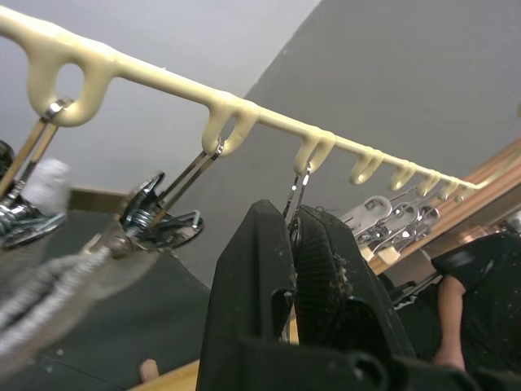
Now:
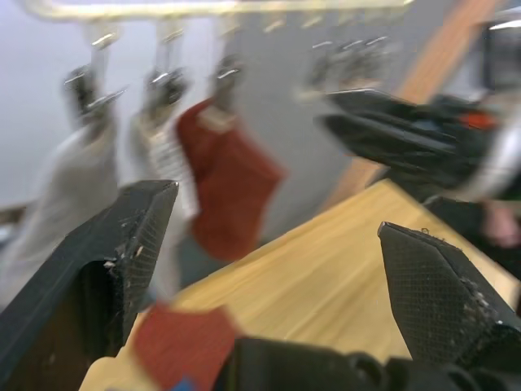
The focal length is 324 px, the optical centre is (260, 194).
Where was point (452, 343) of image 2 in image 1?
on the gripper
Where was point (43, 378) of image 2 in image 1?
on the gripper
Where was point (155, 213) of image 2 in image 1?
on the gripper
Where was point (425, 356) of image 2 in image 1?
on the gripper
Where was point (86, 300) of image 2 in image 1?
on the gripper
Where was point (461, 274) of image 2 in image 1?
on the gripper
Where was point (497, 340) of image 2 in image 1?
on the gripper
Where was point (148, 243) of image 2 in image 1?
on the gripper
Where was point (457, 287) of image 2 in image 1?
on the gripper
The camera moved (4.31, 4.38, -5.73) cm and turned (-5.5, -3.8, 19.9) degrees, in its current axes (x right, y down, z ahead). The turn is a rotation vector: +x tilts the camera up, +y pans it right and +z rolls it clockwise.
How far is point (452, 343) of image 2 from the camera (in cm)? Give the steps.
Same point in image 1: it moves with the camera, so can't triangulate
Depth by eye ≈ 6.8 cm
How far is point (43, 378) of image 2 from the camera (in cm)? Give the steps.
Same point in image 1: it moves with the camera, so can't triangulate
Depth by eye ≈ 5.3 cm
